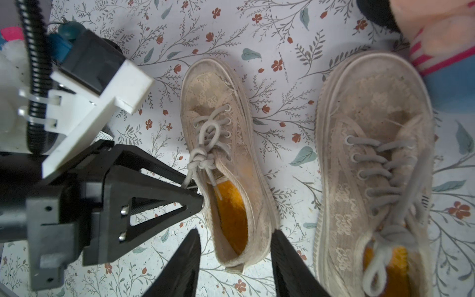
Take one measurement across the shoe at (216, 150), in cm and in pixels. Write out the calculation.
Physical size ≈ 22.6 cm
Opposite edges: (194, 64), (247, 266)
Size in the image = √((247 - 194)² + (266 - 64)²) = 209 px
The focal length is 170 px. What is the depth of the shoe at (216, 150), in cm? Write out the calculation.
Distance from the camera = focal length × physical size / size in the image = 170 × 22.6 / 209 = 18.4 cm
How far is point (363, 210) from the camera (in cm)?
13.5
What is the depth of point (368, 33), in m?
0.206
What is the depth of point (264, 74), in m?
0.242
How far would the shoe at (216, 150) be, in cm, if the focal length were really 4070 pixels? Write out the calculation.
Distance from the camera = focal length × physical size / size in the image = 4070 × 22.6 / 209 = 440.1 cm
